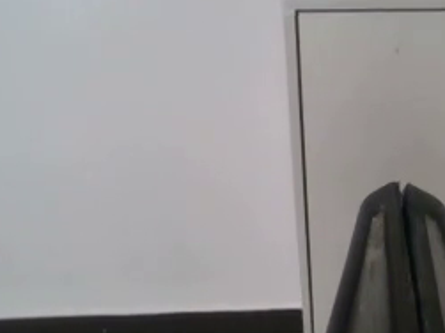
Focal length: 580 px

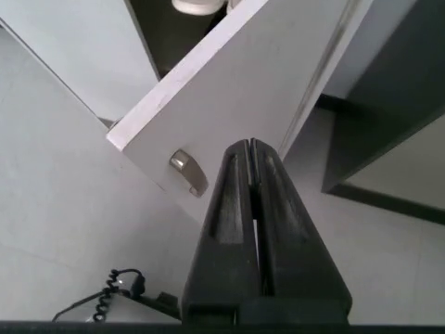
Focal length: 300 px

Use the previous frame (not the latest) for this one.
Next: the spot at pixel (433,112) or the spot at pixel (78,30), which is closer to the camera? The spot at pixel (433,112), I think.
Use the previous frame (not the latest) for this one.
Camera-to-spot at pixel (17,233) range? Close to 118.7 cm.
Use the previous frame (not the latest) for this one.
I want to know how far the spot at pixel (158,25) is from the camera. The depth is 91.8 cm.
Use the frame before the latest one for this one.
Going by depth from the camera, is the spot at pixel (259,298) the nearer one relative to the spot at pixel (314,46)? no
